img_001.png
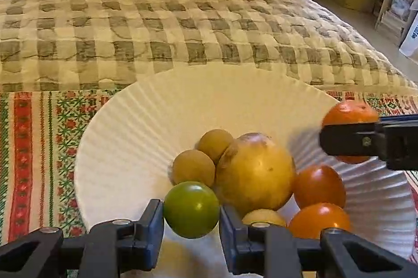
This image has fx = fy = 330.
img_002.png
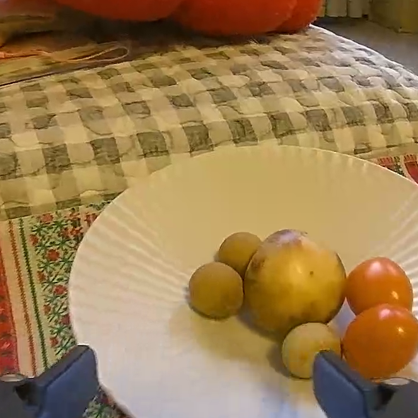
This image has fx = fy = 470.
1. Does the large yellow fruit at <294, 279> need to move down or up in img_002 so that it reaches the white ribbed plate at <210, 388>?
down
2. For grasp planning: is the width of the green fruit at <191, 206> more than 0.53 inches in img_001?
yes
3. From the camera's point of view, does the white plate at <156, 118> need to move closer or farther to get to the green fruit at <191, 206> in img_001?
closer
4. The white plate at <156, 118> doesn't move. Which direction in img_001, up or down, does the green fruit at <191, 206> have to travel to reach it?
up
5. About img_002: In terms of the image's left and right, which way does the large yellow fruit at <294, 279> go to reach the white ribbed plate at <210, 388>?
left
